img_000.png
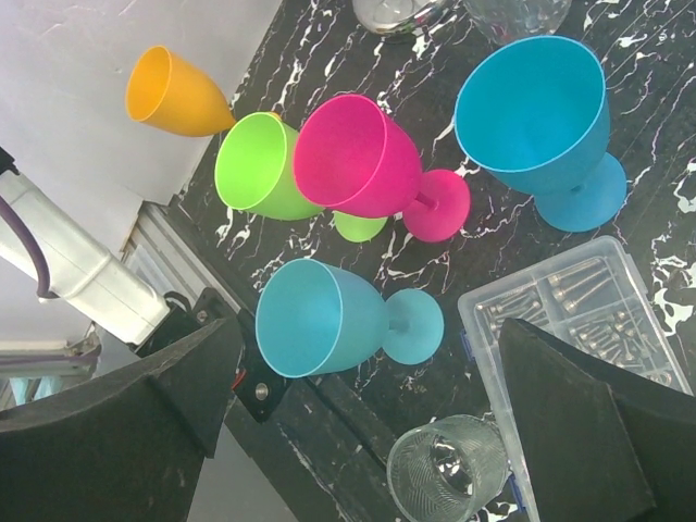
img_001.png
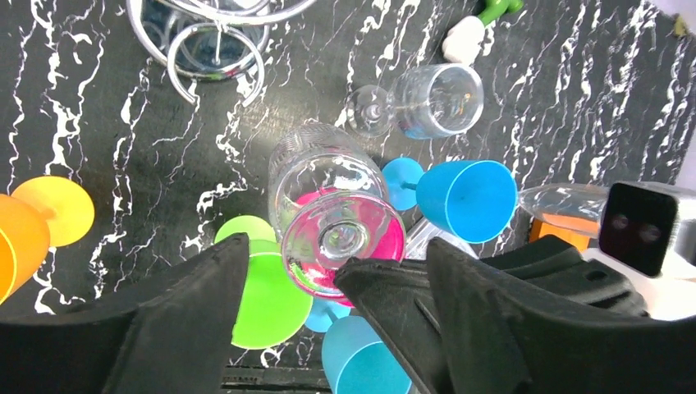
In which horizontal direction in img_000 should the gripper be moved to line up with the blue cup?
Right
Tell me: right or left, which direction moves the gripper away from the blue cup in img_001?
Left
